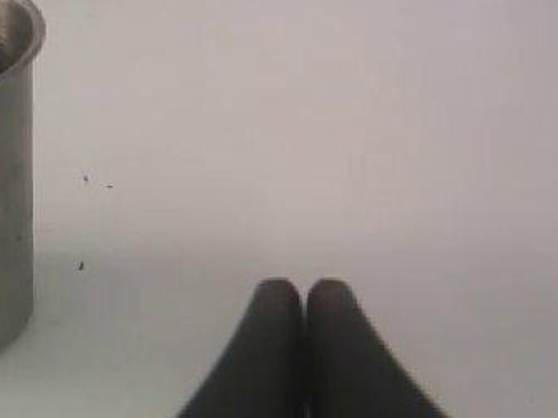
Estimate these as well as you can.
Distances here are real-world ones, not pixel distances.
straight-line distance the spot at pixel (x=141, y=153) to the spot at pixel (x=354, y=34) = 190 mm
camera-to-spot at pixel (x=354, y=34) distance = 533 mm
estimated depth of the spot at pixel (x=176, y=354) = 321 mm
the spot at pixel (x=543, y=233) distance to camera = 394 mm
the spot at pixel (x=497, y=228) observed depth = 394 mm
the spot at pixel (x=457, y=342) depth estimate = 337 mm
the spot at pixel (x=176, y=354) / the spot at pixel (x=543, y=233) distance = 187 mm
